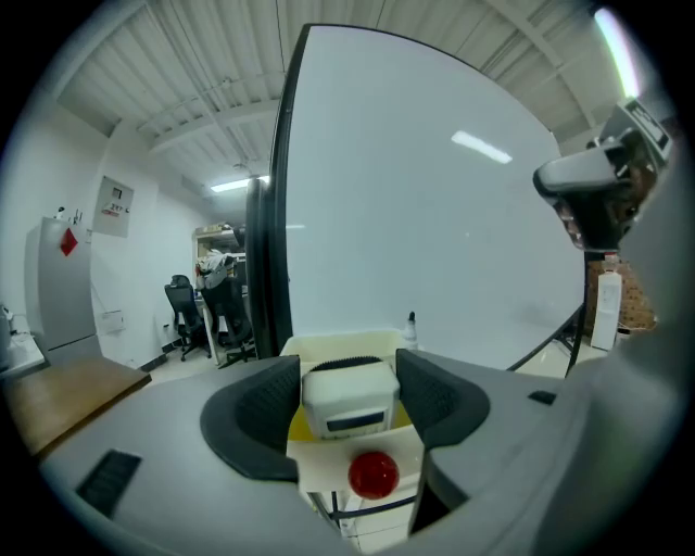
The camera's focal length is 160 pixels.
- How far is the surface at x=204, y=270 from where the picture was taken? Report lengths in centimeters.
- 107.6 centimeters
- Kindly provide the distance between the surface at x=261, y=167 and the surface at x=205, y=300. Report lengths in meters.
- 1.991 meters
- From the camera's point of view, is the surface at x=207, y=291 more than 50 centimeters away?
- yes
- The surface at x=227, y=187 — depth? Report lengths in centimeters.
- 200.2 centimeters
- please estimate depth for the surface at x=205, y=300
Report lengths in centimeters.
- 114.7 centimeters
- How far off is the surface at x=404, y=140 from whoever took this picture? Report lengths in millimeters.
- 172 millimeters
